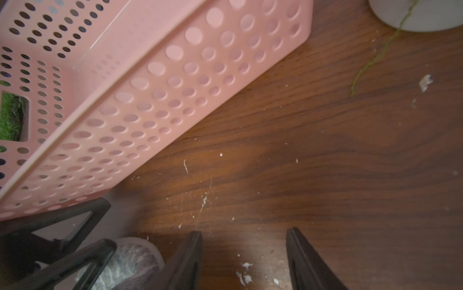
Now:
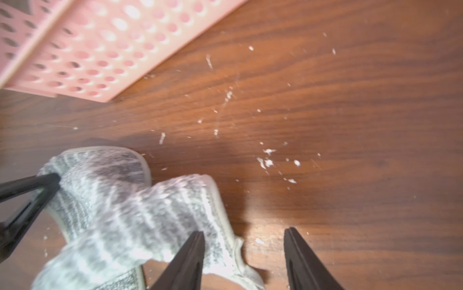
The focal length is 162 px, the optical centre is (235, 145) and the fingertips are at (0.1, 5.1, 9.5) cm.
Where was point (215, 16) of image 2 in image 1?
[190, 124]
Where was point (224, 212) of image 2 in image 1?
out of view
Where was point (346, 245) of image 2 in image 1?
out of view
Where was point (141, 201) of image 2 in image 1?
out of view
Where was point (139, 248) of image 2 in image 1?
out of view
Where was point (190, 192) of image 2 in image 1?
out of view
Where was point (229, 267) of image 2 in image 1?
out of view
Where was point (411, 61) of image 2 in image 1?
[375, 173]
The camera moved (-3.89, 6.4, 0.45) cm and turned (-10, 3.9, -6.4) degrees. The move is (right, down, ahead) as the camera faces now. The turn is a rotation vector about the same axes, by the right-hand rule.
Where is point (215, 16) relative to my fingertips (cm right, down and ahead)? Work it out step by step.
In image 1: (190, 124)
Lens distortion: small, but non-square pixels can throw off triangulation
Depth ≈ 15.7 cm
Right of the camera ≈ -1.9 cm
Down from the camera ≈ -11.6 cm
Offset = (right, down, depth) - fingertips = (-1.9, -11.6, 15.7) - (0.1, 5.1, 9.5) = (-2.0, -16.7, 6.2) cm
Would closing now pinch that exact spot? no
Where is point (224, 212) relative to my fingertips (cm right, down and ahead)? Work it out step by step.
In image 1: out of view, so can't triangulate
Depth ≈ 13.0 cm
Right of the camera ≈ -0.9 cm
Down from the camera ≈ 5.0 cm
Offset = (right, down, depth) - fingertips = (-0.9, 5.0, 13.0) - (0.1, 5.1, 9.5) = (-1.0, -0.1, 3.5) cm
Would closing now pinch that exact spot? no
